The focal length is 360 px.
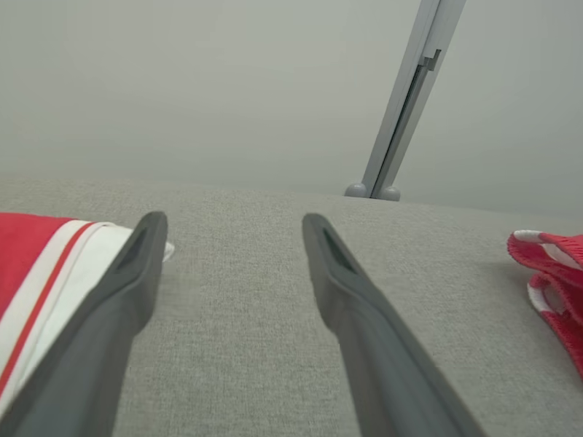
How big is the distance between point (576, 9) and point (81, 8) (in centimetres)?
77.7

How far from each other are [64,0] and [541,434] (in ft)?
2.321

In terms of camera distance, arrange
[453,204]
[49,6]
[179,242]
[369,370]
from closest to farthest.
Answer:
[369,370] < [179,242] < [49,6] < [453,204]

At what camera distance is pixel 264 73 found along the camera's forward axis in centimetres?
58.2

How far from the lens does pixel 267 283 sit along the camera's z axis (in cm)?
26.1

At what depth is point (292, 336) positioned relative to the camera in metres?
0.226

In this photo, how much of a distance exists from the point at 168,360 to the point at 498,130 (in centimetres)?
71.1

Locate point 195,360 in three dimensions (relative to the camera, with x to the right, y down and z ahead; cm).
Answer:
(-5.4, 8.0, 19.9)

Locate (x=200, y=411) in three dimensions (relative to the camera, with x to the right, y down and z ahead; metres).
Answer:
(-0.046, 0.097, 0.177)

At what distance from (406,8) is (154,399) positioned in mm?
615

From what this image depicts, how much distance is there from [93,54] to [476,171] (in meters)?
0.729

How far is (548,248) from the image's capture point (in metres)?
0.281

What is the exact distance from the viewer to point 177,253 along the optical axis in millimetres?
270

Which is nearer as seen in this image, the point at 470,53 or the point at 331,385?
the point at 331,385

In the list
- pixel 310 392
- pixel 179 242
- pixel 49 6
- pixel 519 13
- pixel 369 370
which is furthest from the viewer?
pixel 519 13

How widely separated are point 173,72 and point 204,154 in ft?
0.504

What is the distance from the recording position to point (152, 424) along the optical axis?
0.549ft

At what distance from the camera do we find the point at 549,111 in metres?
0.684

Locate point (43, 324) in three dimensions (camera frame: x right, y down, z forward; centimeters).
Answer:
(-11.7, 5.1, 15.6)

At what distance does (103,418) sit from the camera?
0.062 meters

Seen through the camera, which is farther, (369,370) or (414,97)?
(414,97)

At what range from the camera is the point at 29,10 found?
1.567 feet

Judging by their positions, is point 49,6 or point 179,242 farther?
point 49,6
